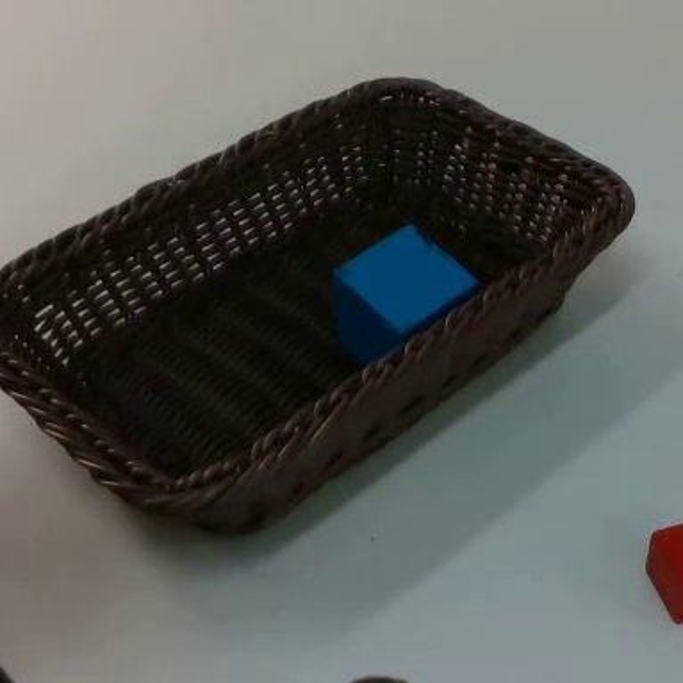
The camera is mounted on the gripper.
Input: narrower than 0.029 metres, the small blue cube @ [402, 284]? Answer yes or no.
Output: No.
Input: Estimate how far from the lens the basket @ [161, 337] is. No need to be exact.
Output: Approx. 0.56 metres.
